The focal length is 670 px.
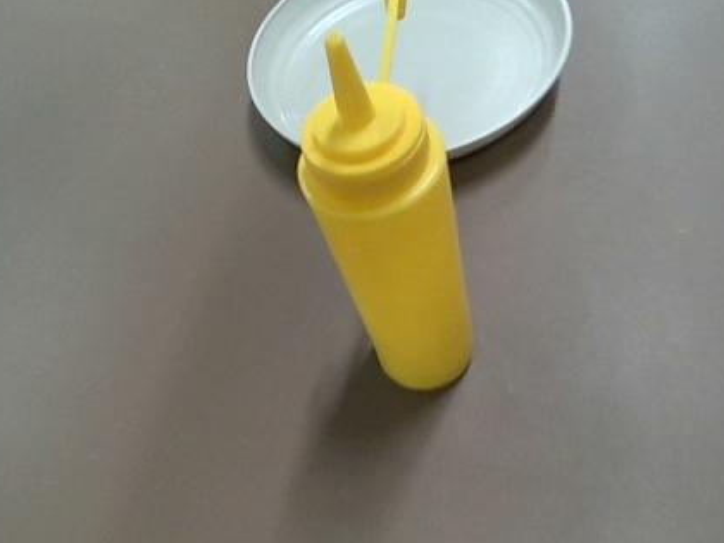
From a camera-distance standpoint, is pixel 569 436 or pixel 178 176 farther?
pixel 178 176

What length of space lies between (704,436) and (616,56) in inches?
9.59

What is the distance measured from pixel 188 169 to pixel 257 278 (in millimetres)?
101

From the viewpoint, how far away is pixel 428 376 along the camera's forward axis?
0.969ft

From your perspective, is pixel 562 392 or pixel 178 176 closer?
pixel 562 392

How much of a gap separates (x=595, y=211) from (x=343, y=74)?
0.200 meters

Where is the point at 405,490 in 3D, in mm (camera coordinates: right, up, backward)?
(19, -94, -280)

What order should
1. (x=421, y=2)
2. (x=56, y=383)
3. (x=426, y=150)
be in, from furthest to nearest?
(x=421, y=2) → (x=56, y=383) → (x=426, y=150)

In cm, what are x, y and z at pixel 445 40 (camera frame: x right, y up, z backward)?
(5.4, 14.6, -43.5)

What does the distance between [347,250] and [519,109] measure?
0.574 feet

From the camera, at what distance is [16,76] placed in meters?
0.511

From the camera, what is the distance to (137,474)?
31.0cm

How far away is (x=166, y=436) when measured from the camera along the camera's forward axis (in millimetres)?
319

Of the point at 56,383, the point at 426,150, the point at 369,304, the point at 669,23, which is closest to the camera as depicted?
the point at 426,150

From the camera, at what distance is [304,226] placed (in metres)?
0.377

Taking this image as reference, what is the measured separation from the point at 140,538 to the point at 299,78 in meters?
0.285

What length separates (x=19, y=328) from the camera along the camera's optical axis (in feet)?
1.230

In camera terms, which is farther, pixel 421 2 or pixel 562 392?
pixel 421 2

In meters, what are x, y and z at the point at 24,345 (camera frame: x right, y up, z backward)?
(-0.183, -0.041, -0.367)

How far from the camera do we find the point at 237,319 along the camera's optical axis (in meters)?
0.350

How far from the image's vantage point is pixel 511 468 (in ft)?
0.911

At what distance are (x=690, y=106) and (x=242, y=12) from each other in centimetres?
31.5

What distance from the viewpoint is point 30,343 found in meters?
0.367
